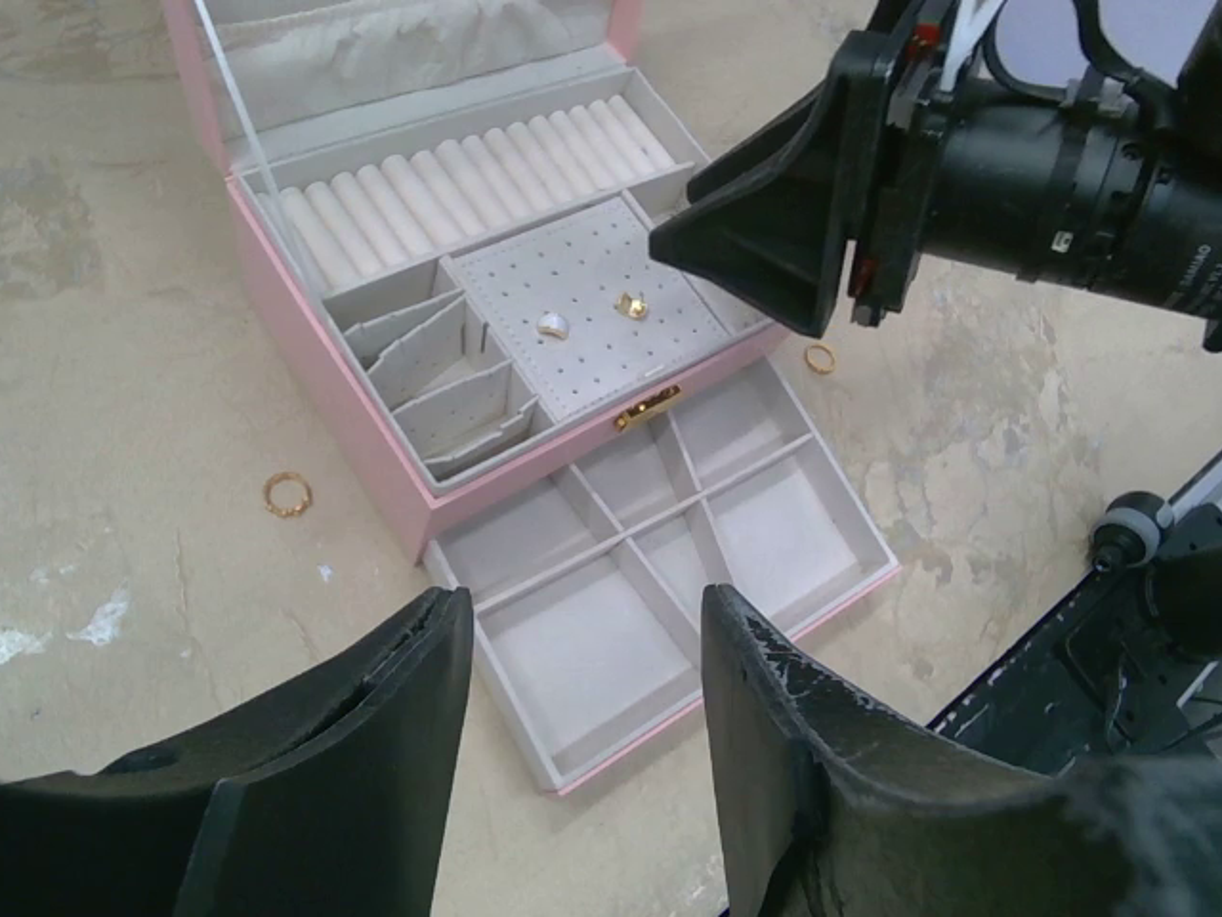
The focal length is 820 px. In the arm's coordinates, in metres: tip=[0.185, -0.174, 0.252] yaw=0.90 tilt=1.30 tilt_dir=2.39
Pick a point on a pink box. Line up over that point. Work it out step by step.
Pink box: at (455, 182)
Going straight down, the gripper lands at: (437, 760)
Offset right in the image ≈ -0.027 m, ignoring height (the point only appears right of the landing spot because of the viewpoint)
Offset up in the image ≈ 0.258 m
Image right, in the arm's axes = (cos(yaw), sin(yaw)) = (cos(0.90), sin(0.90)) = (0.622, 0.783)
Image up, in the arm's axes = (-sin(yaw), cos(yaw)) = (-0.783, 0.622)
Move = offset right × image right + offset up × image up = -0.027 × (0.622, 0.783) + 0.258 × (-0.783, 0.622) = (-0.219, 0.139) m
New position = tip + move = (0.185, -0.174) + (-0.219, 0.139) = (-0.034, -0.035) m
Distance to move = √((-0.219)² + 0.139²) = 0.259 m
Lined up before the move (within 0.02 m)? 0.259 ≥ 0.02, so no
